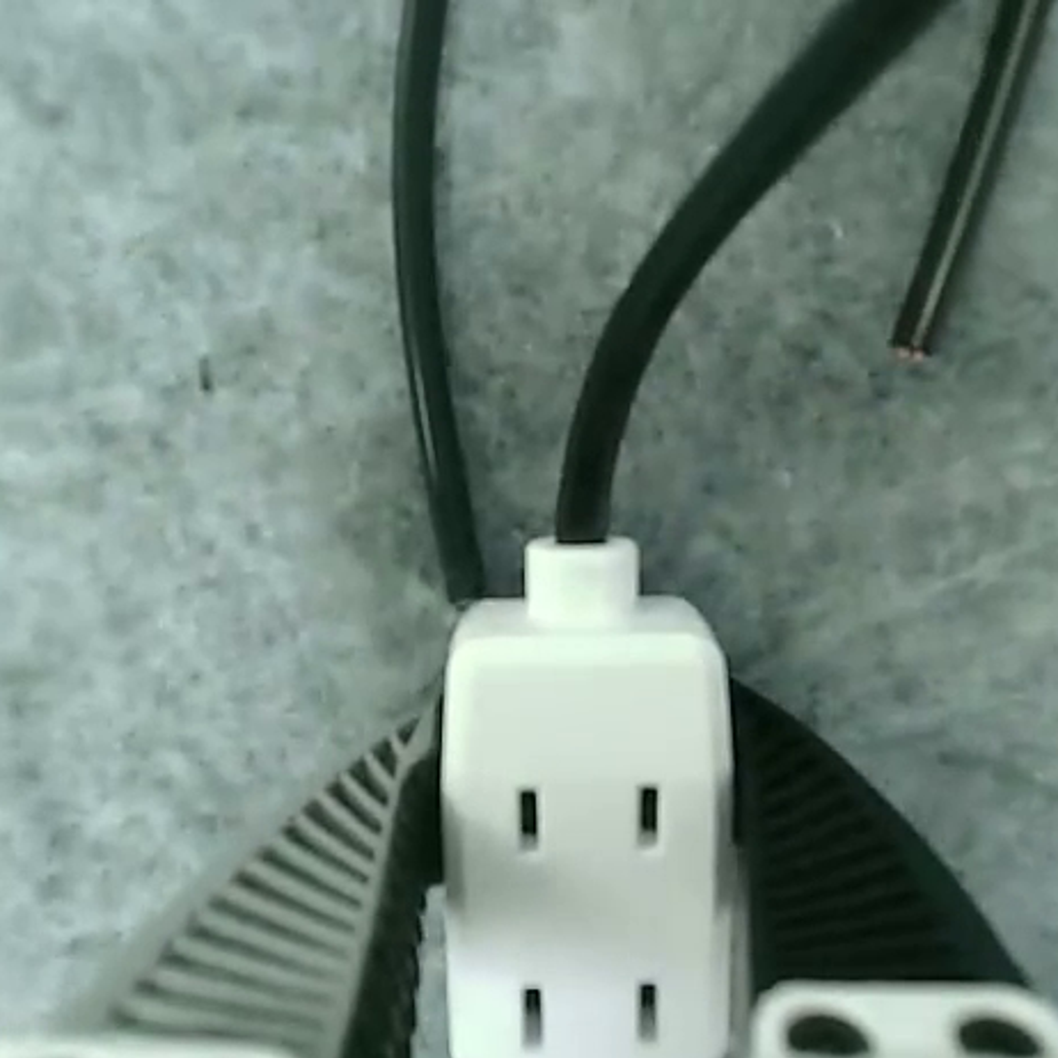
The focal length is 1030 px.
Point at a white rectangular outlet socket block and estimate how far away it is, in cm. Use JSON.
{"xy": [585, 766], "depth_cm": 9.9}
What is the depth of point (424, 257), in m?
0.104
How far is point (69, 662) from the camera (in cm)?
11.4
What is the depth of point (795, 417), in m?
0.113
